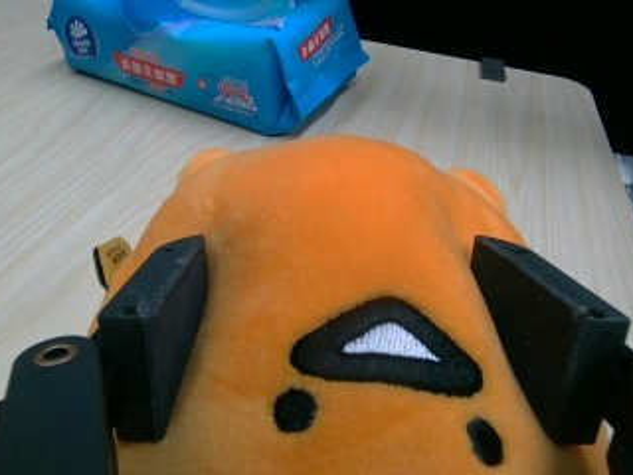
Prompt: How far from the camera would you say the pack at pixel 208,48 is (centimetres)?
Response: Close to 25.3 cm.

Prompt: what is distance of the spot at 527,313 to the camera
Give it in centimetres.
Response: 8.0 cm.

Prompt: From this vantage point, how far off is the orange plush toy at pixel 337,297 (centimetres)?
Response: I'd say 8.3 cm.

